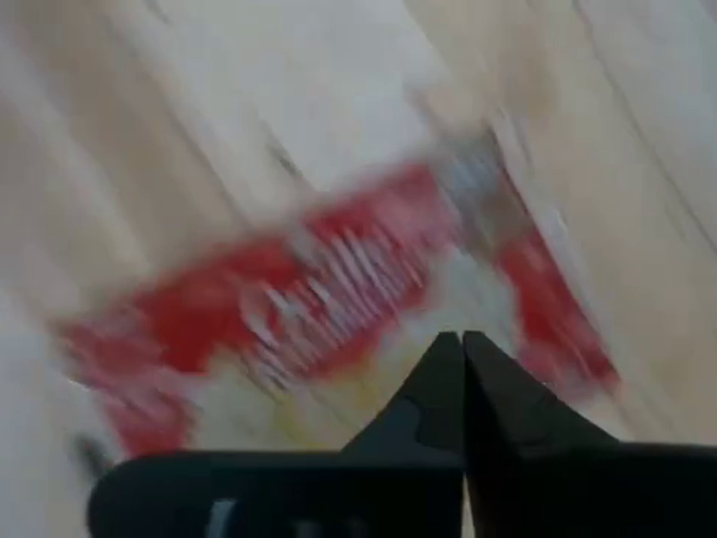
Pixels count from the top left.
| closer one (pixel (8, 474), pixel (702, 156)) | pixel (8, 474) |
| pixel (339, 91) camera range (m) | 0.19 |
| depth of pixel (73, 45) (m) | 0.19 |
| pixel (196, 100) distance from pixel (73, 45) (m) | 0.05 |
